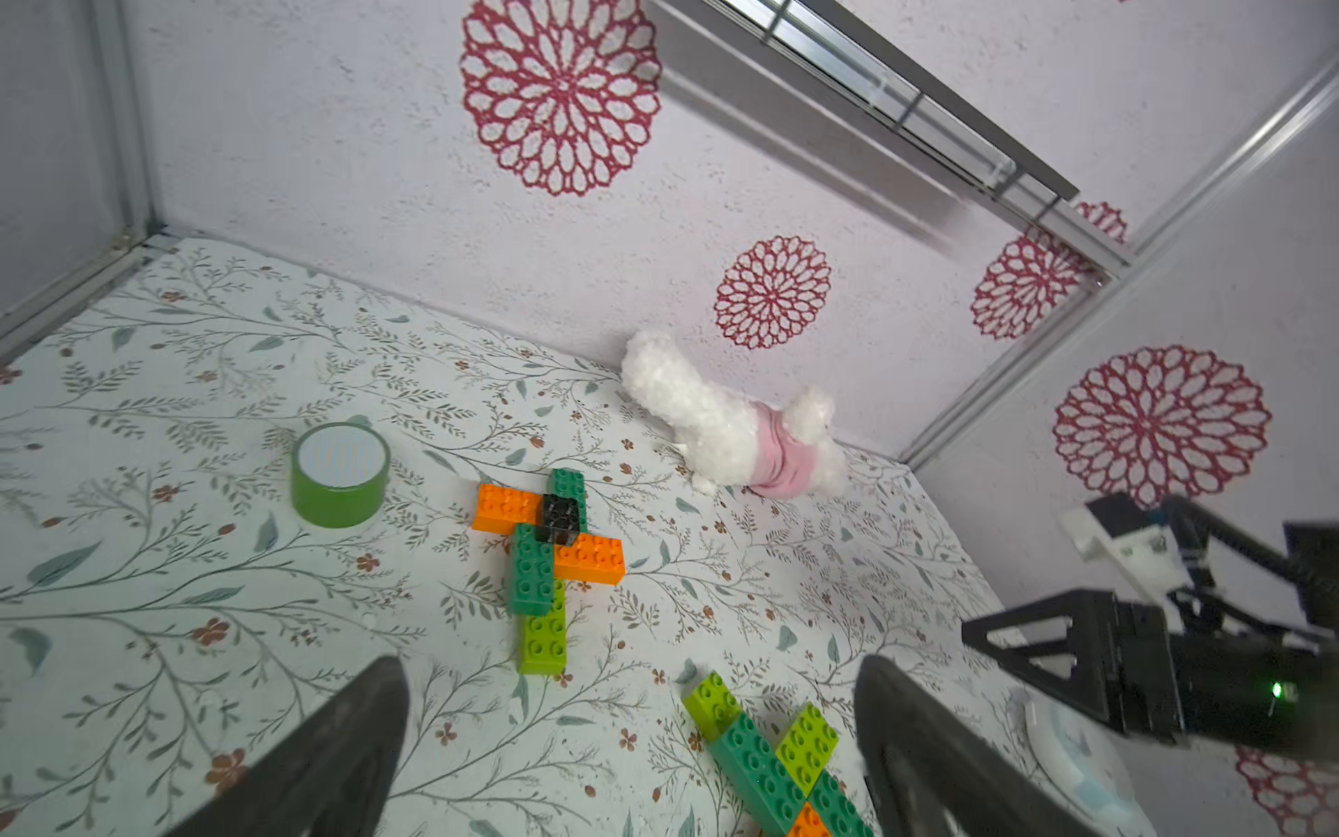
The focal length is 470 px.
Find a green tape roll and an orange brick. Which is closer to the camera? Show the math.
Green tape roll: at (341, 455), depth ≈ 33.3 cm
Orange brick: at (593, 559), depth ≈ 39.2 cm
Compare the depths: 33.3 < 39.2
Closer: green tape roll
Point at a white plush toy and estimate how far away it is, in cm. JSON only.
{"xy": [750, 446], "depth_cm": 53.3}
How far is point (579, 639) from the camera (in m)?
0.38
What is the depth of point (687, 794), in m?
0.34
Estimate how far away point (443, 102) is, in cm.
47.4
